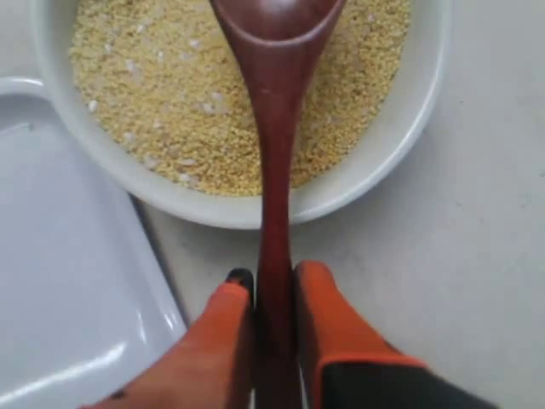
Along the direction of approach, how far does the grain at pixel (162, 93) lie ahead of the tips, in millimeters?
Approximately 43 millimeters

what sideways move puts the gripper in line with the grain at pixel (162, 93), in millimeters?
Left: 38 millimeters

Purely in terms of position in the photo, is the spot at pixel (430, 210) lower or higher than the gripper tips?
Higher

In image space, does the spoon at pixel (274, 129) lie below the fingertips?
No

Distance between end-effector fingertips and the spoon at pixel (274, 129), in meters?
Approximately 0.051 meters

